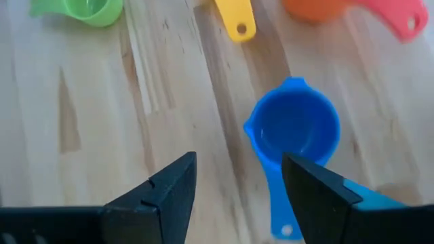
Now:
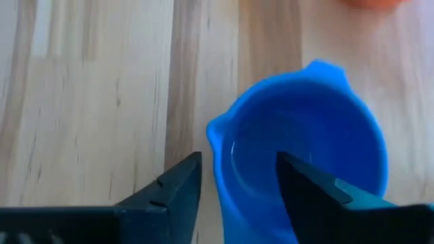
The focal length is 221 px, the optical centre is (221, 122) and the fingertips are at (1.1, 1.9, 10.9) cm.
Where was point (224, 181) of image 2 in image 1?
[263, 154]
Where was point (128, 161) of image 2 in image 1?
[209, 156]
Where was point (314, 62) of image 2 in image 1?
[288, 80]
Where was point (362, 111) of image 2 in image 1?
[323, 101]
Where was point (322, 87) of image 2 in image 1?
[296, 91]
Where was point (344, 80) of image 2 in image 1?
[307, 86]
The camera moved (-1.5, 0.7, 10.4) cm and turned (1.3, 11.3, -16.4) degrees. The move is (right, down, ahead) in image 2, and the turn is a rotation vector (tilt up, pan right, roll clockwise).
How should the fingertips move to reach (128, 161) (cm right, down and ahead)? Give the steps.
Same point in image 1: (209, 156)
Lens distortion: small
With the camera's turn undone = (209, 156) rotated by (-1.3, -11.3, 16.4) degrees = (154, 151)
Parallax in x = 154 - 128 = 26 px
Pixels from centre = 154 - 221 = -67 px
Depth = (focal length * move right - pixels from centre * move ahead) / parallax = (221 * (-1.5) - (-67) * 10.4) / 26 = (-331.5 - (-696.8)) / 26 = 365.3 / 26 = 14.1 cm
Right of the camera = (x - centre x) * depth / focal length = (128 - 221) * 14.1 / 221 = -5.9 cm
Down from the camera = (y - centre y) * depth / focal length = (161 - 122) * 14.1 / 221 = 2.5 cm
Offset = (right, down, depth) - fingertips = (-5.9, 2.5, 14.1) - (1.1, 1.9, 10.9) = (-7.0, 0.6, 3.2) cm
If I closed now, would that point be between the fingertips? no
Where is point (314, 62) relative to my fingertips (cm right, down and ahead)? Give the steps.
Same point in image 1: (288, 80)
Lens distortion: small
With the camera's turn undone = (288, 80) rotated by (-1.3, -11.3, 16.4) degrees = (251, 100)
Parallax in x = 251 - 314 = -63 px
Pixels from centre = 251 - 221 = 30 px
Depth = (focal length * move right - pixels from centre * move ahead) / parallax = (221 * (-1.5) - 30 * 10.4) / (-63) = (-331.5 - 312) / (-63) = -643.5 / (-63) = 10.2 cm
Right of the camera = (x - centre x) * depth / focal length = (314 - 221) * 10.2 / 221 = 4.3 cm
Down from the camera = (y - centre y) * depth / focal length = (62 - 122) * 10.2 / 221 = -2.8 cm
Offset = (right, down, depth) - fingertips = (4.3, -2.8, 10.2) - (1.1, 1.9, 10.9) = (3.2, -4.7, -0.7) cm
If I closed now, would that point be between the fingertips? no
